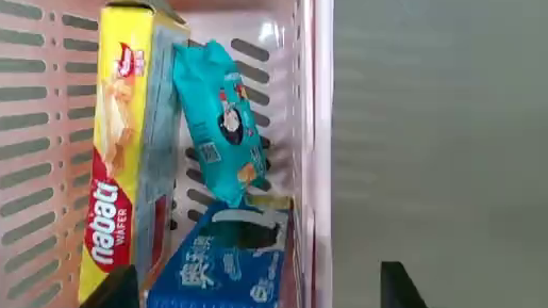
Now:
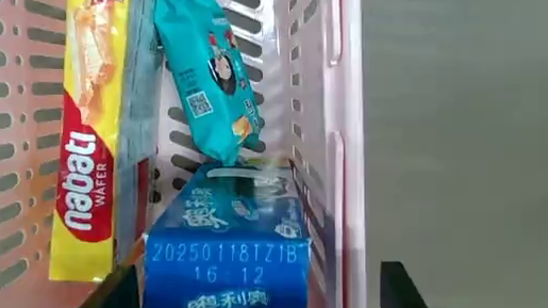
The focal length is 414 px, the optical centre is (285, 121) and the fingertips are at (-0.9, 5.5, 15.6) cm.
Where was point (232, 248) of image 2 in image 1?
out of view
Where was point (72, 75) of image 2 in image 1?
[100, 136]
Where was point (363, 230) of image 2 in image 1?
[329, 291]
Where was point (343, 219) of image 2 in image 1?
[313, 279]
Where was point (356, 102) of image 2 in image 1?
[325, 186]
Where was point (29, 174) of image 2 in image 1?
[64, 210]
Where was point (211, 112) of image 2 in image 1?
[219, 160]
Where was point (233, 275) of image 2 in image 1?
out of view
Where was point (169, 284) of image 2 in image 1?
out of view
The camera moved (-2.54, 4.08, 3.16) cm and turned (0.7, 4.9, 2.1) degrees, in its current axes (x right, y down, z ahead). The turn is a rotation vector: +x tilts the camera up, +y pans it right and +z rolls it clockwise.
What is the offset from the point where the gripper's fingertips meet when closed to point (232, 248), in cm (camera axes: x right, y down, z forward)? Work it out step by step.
In image 1: out of view, so can't triangulate
Depth ≈ 14.4 cm
Right of the camera = (x − centre x) × depth ÷ focal length = (232 − 285) × 14.4 ÷ 414 = -1.8 cm
Down from the camera = (y − centre y) × depth ÷ focal length = (248 − 121) × 14.4 ÷ 414 = 4.4 cm
From the fingertips = (right, down, depth) − fingertips = (-1.8, 4.4, 14.4) − (-0.9, 5.5, 15.6) = (-0.9, -1.1, -1.2) cm
Between the fingers? maybe
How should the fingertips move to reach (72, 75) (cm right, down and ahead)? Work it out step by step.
In image 1: (100, 136)
Lens distortion: small
Corrected for the turn = (100, 136) rotated by (-0.7, -4.9, -2.1) degrees = (56, 150)
Parallax in y = 150 − 75 = 75 px
Pixels from centre = 150 − 121 = 29 px
Depth = (focal length × move down − pixels from centre × move ahead) ÷ parallax = (414 × 4.08 − 29 × 3.16) ÷ 75 = (1689.12 − 91.64) ÷ 75 = 1597.48 ÷ 75 = 21.3 cm
Right of the camera = (x − centre x) × depth ÷ focal length = (72 − 285) × 21.3 ÷ 414 = -11.0 cm
Down from the camera = (y − centre y) × depth ÷ focal length = (75 − 121) × 21.3 ÷ 414 = -2.4 cm
From the fingertips = (right, down, depth) − fingertips = (-11.0, -2.4, 21.3) − (-0.9, 5.5, 15.6) = (-10.1, -7.9, 5.7) cm
Between the fingers? no
